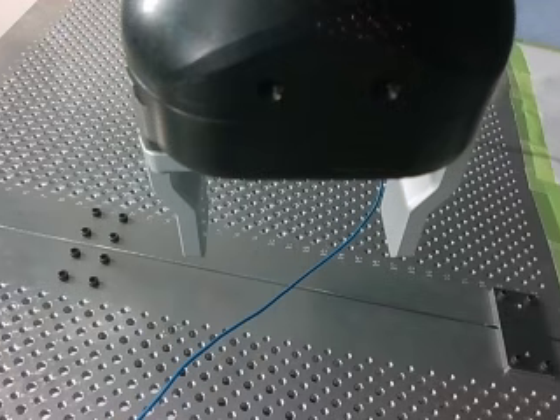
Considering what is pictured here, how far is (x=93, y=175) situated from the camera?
0.621m

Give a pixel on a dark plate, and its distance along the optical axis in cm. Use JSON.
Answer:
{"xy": [524, 329], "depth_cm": 56.3}

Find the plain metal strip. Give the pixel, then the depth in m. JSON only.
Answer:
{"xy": [368, 307], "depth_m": 0.555}

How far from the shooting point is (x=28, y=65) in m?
0.752

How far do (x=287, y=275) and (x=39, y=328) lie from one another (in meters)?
0.248

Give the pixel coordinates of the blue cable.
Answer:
[266,307]

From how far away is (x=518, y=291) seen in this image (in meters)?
0.598

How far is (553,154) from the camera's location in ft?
2.655

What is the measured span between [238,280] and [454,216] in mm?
296

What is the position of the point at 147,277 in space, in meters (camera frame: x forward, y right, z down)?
(0.534, -0.134, 0.069)

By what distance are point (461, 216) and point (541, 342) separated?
181mm

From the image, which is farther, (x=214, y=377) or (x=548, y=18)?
(x=548, y=18)

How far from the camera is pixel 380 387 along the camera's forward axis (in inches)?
19.41

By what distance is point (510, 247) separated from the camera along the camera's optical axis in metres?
0.653

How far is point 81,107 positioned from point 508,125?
631 mm

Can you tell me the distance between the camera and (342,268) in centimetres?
58.5

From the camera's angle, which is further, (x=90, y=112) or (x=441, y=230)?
(x=90, y=112)

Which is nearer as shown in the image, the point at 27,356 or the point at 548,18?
the point at 27,356

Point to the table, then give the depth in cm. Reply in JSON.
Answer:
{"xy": [11, 349], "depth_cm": 45.9}

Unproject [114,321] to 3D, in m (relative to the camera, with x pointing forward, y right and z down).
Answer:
(0.492, -0.156, 0.105)

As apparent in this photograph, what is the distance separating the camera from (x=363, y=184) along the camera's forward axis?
2.264 feet
